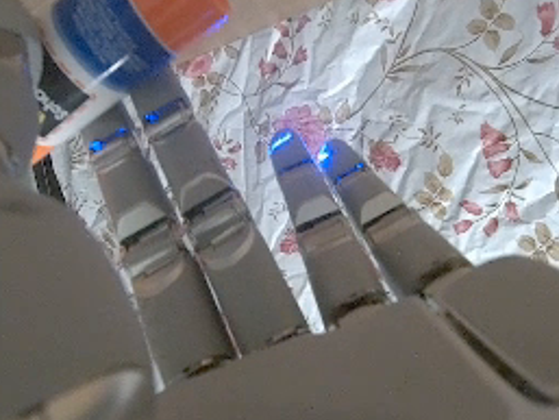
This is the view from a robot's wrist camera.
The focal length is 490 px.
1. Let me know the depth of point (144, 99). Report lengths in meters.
It's about 0.123 m away.
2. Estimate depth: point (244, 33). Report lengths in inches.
It's 25.2 in away.
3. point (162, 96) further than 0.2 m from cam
no
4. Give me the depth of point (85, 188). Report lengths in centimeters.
84.7 cm or so.
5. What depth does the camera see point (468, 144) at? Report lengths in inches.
Somewhere near 21.4 in.
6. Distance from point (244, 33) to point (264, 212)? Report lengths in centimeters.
approx 22.2 cm
